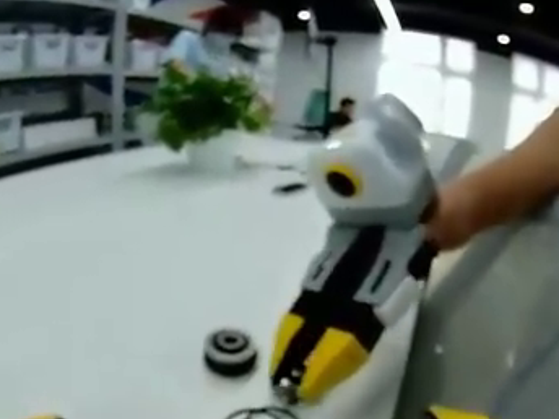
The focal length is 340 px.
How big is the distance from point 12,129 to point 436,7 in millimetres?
4750

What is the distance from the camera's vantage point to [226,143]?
0.95m

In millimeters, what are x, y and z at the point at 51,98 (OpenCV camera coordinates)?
(-1823, -998, 2305)

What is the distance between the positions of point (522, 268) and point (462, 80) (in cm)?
527.0

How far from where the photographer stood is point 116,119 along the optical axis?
237.4 centimetres

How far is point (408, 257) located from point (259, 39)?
183.57 inches

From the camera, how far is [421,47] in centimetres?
457.7

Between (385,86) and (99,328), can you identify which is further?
(385,86)

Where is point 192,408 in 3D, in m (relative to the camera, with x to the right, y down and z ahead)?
(-0.059, 0.138, 0.207)

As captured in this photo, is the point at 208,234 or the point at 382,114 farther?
the point at 208,234

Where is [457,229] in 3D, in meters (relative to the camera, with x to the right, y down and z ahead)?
(0.148, 0.012, 0.261)

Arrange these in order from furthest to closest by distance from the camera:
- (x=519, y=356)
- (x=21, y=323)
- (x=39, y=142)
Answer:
(x=39, y=142) → (x=21, y=323) → (x=519, y=356)

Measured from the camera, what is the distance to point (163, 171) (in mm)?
967

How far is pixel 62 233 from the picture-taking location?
0.48 metres

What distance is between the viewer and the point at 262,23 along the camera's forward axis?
425.0 cm

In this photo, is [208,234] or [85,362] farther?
[208,234]

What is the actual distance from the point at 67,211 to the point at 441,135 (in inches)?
199.09

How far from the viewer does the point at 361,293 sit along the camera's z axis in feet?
0.68

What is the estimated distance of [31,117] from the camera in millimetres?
2180

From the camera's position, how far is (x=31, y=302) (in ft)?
0.96

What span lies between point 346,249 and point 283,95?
5337mm

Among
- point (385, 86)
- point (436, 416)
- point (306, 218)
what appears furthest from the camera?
point (385, 86)

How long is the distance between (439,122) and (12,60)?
5.07 m
